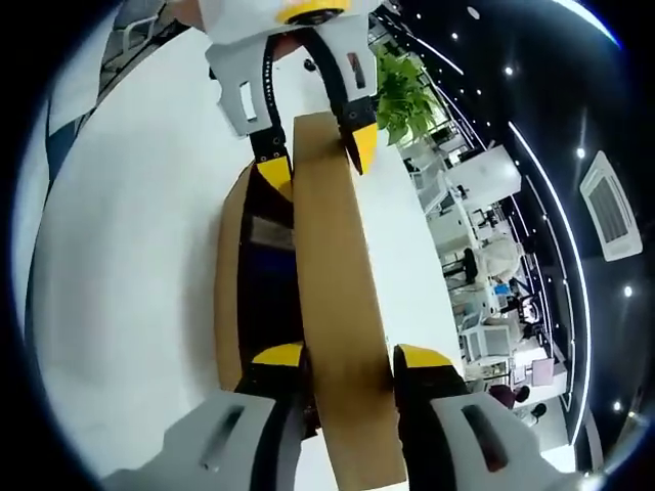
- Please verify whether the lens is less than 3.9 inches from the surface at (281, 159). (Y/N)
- N
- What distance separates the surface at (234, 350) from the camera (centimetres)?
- approx. 15.3 centimetres
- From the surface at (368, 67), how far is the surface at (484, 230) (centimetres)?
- approx. 503.9 centimetres
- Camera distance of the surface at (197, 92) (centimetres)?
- approx. 26.1 centimetres
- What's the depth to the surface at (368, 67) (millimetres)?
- approx. 104 millimetres
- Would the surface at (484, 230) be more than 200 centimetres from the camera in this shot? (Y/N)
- Y
